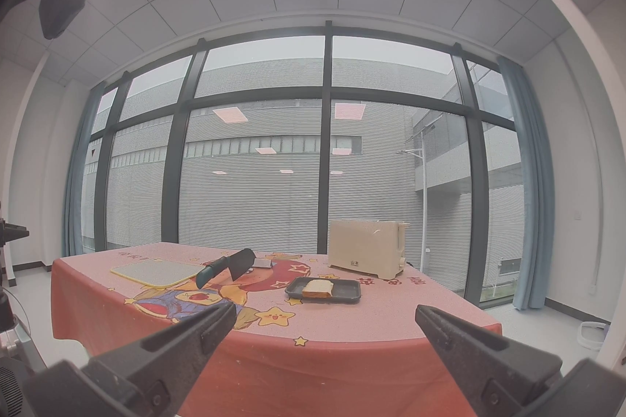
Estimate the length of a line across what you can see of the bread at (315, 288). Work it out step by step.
Actual size ≈ 5.8 cm
Endpoints: (303, 288), (332, 288)
Size in the image = 332 - 303 = 29 px
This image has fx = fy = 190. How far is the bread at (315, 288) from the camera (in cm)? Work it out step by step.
Depth = focal length × actual size / size in the image = 190 × 5.8 / 29 = 38.0 cm
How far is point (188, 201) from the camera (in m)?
1.625
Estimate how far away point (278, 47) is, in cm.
157.9
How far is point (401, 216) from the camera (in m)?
1.572
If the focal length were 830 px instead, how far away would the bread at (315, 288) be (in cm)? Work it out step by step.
Depth = focal length × actual size / size in the image = 830 × 5.8 / 29 = 166.0 cm
